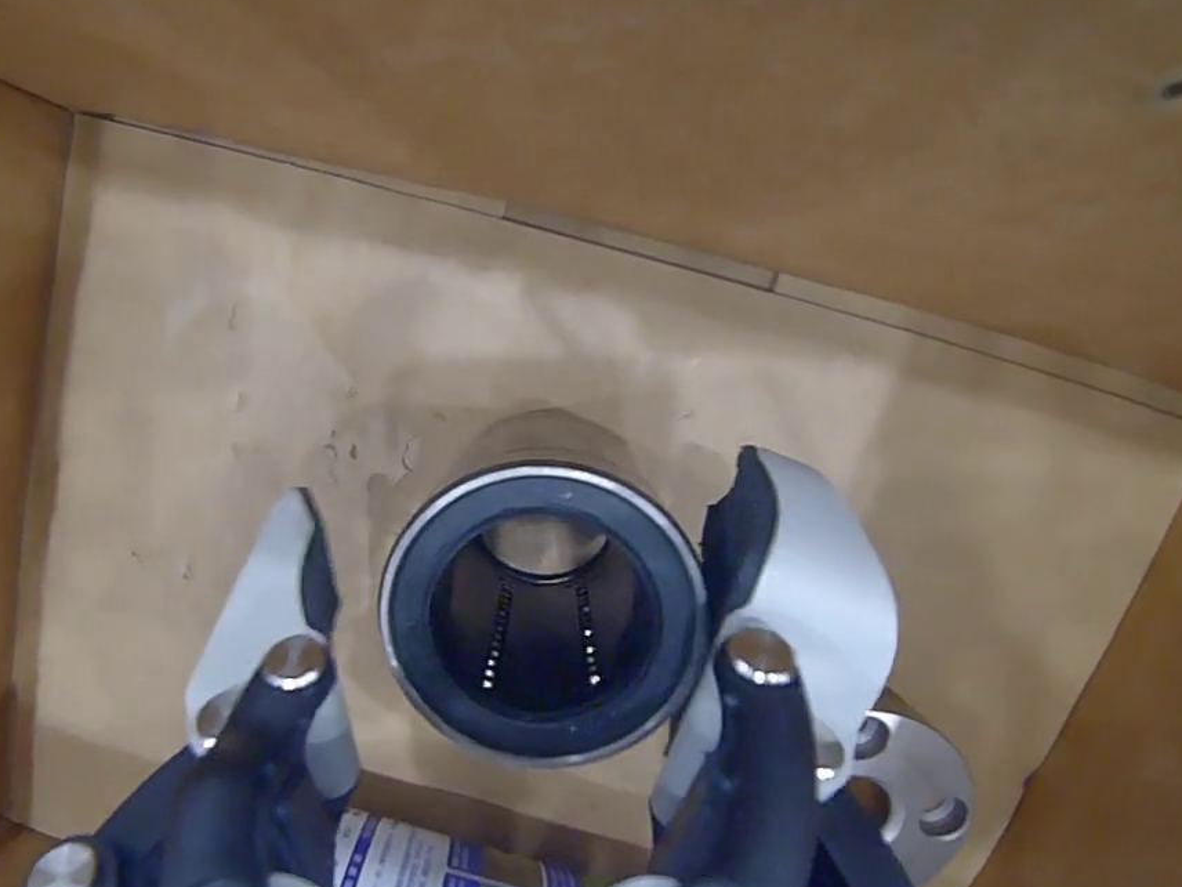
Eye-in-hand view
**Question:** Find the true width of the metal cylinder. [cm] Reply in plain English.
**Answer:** It's about 4.9 centimeters across.

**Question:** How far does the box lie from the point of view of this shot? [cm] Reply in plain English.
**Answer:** About 6.7 centimeters.

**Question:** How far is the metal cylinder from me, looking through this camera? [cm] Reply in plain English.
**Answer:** 12.8 centimeters from the camera.

